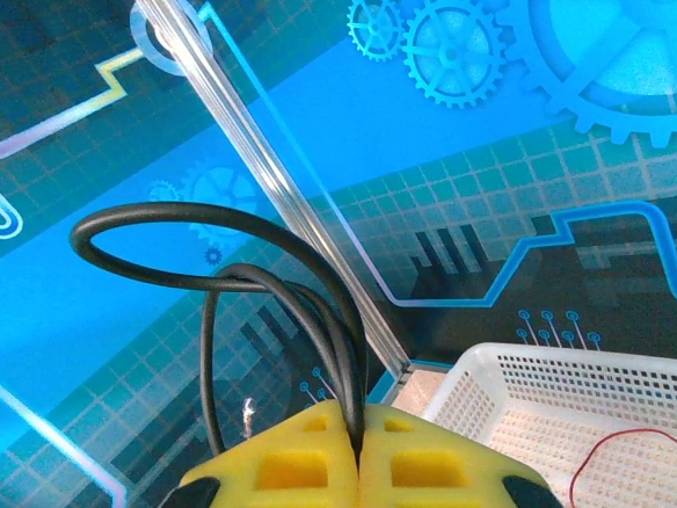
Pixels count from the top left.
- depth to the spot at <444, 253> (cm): 70.7
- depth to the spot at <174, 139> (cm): 72.8
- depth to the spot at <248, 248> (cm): 79.4
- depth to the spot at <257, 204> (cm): 81.2
